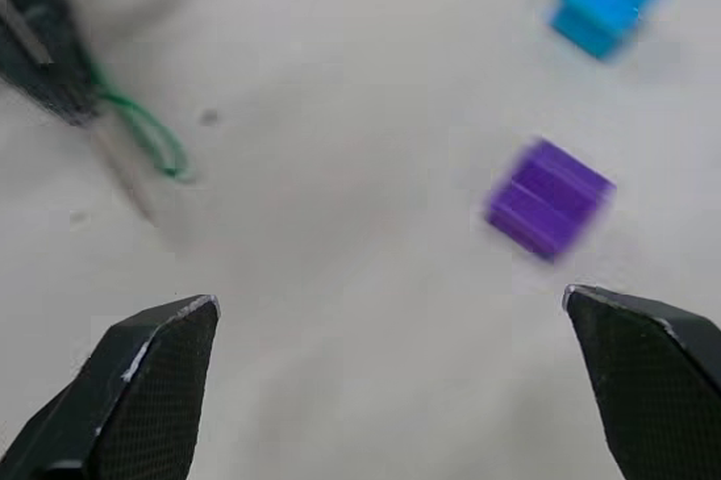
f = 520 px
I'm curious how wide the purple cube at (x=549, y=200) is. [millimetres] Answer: 28 millimetres.
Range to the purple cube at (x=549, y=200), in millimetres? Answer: 164 millimetres.
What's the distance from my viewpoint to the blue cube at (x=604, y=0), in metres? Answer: 0.201 metres.
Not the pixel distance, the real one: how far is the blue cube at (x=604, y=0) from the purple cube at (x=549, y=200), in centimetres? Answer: 9.9 centimetres.
